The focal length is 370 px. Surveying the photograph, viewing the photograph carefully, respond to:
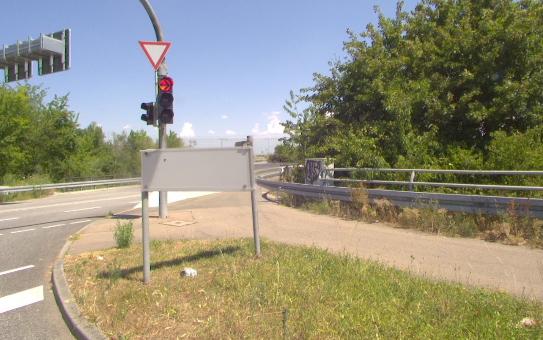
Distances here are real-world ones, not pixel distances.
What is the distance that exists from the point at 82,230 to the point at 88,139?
33.5 meters

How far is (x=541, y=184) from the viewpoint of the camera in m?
7.00

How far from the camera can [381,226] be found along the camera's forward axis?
743 centimetres

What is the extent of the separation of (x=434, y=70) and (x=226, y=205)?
715 centimetres

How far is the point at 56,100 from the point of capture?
3400 centimetres

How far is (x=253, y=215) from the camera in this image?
30.7ft

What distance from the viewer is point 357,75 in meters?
11.6

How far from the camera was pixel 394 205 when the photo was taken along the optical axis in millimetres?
7789

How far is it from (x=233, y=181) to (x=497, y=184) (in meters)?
5.97

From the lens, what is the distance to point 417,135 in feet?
32.3

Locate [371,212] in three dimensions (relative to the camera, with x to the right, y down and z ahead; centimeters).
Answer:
(207, 83, 778)

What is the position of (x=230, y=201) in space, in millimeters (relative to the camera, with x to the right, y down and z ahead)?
(-1485, 1085, 13553)

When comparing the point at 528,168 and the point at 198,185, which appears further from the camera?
the point at 528,168

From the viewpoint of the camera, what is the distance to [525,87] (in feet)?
26.6

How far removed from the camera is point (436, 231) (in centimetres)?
681

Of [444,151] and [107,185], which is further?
[107,185]

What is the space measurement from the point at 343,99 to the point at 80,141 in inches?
1176

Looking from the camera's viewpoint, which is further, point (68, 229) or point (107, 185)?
point (107, 185)

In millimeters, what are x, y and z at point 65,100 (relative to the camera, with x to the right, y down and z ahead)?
(-18650, -6024, 33214)

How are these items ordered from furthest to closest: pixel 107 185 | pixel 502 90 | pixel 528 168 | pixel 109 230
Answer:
pixel 107 185, pixel 502 90, pixel 109 230, pixel 528 168

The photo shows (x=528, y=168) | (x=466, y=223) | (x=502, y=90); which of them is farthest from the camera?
(x=502, y=90)

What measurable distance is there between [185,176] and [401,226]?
4.66 meters

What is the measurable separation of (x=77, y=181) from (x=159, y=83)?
29.3 metres
